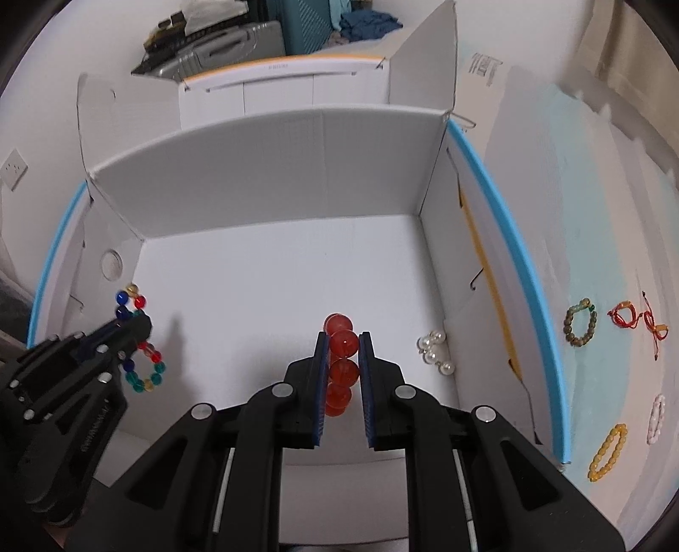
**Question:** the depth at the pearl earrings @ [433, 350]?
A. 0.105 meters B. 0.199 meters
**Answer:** B.

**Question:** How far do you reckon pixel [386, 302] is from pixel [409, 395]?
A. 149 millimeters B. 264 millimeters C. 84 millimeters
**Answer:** A.

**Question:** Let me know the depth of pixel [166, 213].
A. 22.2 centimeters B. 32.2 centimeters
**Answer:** A.

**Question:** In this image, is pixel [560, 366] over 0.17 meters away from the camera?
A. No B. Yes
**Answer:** A.

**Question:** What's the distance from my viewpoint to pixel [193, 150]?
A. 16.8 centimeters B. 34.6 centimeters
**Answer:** A.

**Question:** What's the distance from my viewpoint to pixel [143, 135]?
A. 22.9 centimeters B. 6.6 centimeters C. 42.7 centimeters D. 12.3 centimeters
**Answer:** A.

